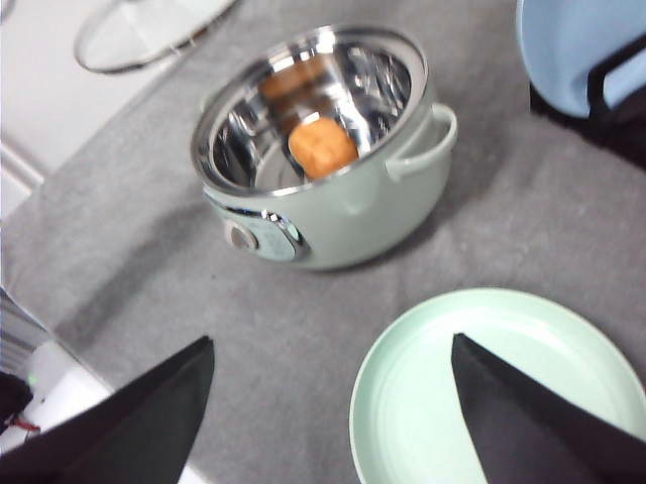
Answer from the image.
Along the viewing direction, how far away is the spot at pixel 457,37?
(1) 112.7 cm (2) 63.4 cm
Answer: (2)
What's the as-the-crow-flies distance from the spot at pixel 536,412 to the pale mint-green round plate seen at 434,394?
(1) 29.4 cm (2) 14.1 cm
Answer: (1)
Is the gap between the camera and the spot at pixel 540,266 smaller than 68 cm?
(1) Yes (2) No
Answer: (1)
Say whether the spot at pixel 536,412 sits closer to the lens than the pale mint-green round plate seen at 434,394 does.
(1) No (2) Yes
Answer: (2)
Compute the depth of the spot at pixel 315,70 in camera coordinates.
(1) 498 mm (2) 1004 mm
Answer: (1)
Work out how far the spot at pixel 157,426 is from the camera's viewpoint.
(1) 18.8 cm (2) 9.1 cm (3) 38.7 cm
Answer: (2)
